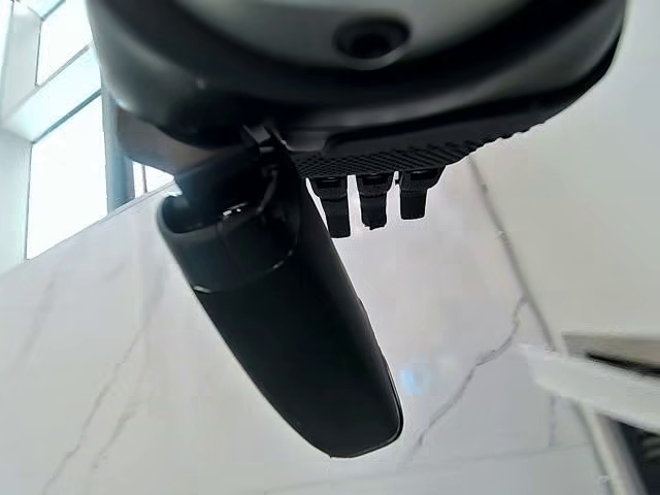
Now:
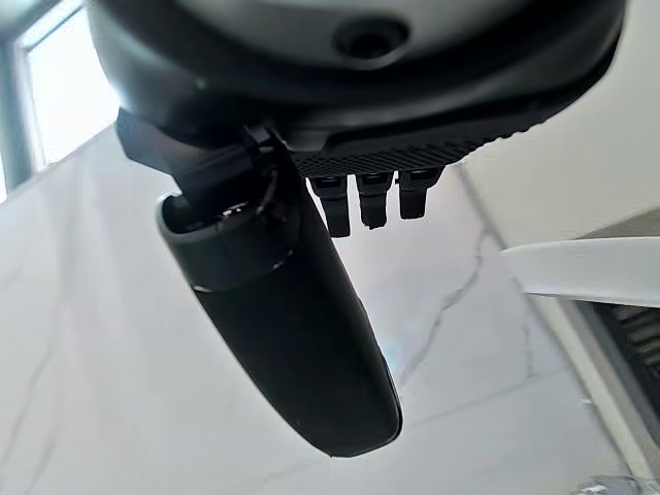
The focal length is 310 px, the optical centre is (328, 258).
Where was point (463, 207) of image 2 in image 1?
[505, 275]
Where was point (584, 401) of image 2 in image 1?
[601, 477]
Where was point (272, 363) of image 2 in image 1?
on the gripper
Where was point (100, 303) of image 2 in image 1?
[181, 307]
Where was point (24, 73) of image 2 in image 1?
hidden
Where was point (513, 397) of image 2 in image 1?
[532, 461]
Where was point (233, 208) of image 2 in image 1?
on the gripper
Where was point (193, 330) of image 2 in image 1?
hidden
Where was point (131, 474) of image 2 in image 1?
[186, 457]
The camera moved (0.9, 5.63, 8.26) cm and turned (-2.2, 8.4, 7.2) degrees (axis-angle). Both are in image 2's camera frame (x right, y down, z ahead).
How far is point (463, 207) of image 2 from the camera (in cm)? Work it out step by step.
Same point in image 1: (505, 275)
Lens distortion: small
Corrected for the turn = (505, 275) rotated by (2.2, -8.4, -7.2) degrees = (449, 244)
Disparity in y = 244 - 207 = 37 px
Pixels from centre = 244 - 258 = -14 px
Depth = (focal length * move down - pixels from centre * move ahead) / disparity = (310 * 5.63 - (-14) * 8.26) / 37 = (1745.3 - (-115.64)) / 37 = 1860.94 / 37 = 50.3 cm
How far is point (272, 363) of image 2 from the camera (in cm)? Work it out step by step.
Same point in image 1: it moves with the camera, so can't triangulate
Estimated depth ~ 6.7 cm
